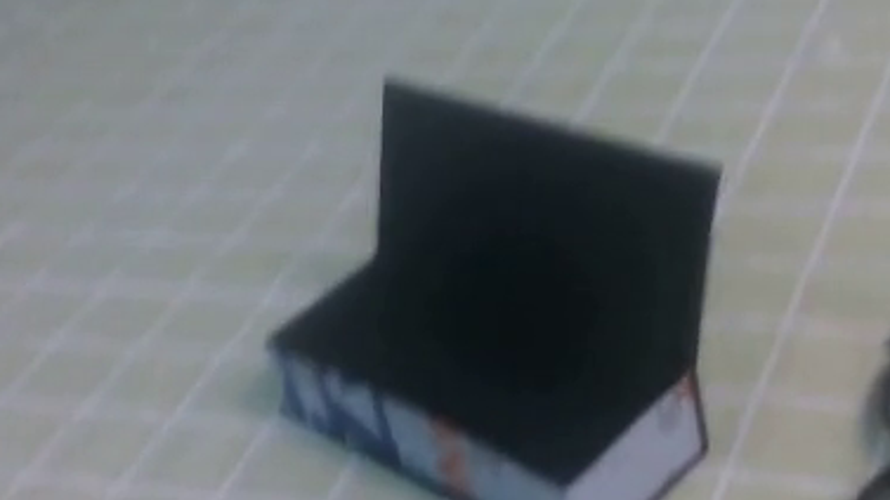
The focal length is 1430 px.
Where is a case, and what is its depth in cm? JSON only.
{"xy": [506, 324], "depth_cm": 51.7}
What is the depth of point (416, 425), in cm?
51.0
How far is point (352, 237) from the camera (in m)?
0.682
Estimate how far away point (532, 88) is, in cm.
75.1
